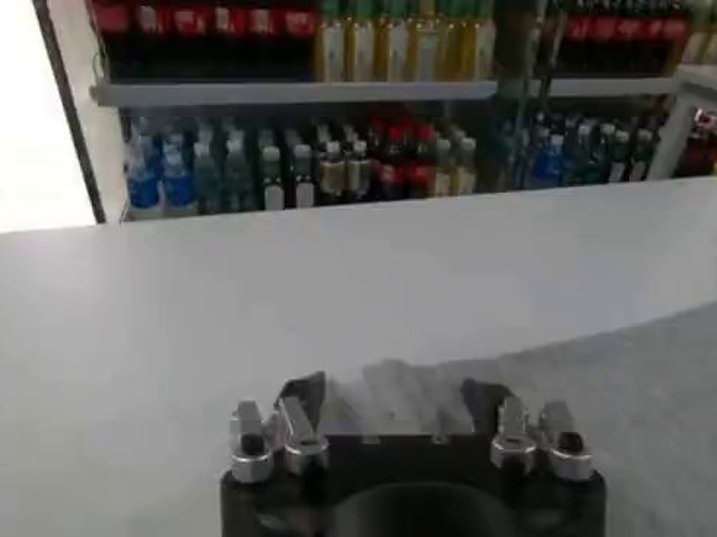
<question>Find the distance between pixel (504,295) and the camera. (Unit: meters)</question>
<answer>0.311</answer>
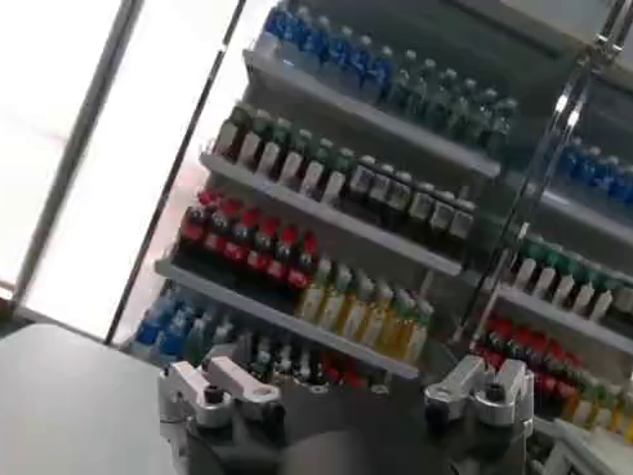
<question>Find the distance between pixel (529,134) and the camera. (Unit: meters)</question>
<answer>1.310</answer>
